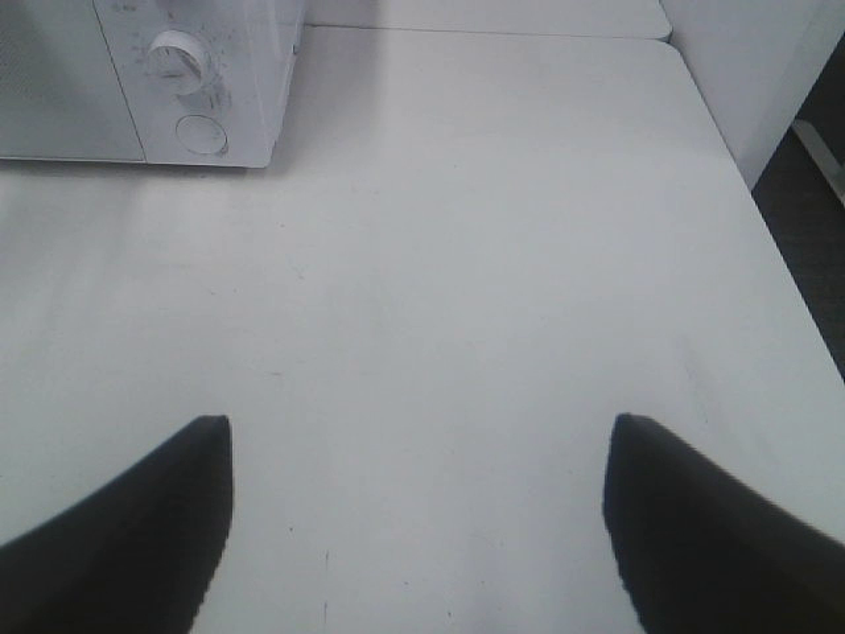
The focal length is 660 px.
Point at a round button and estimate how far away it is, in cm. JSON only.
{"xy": [201, 132], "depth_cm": 48.6}
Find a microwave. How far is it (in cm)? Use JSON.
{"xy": [180, 82], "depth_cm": 43.6}
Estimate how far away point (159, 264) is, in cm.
46.7
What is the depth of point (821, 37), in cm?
49.3
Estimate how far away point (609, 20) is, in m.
0.72
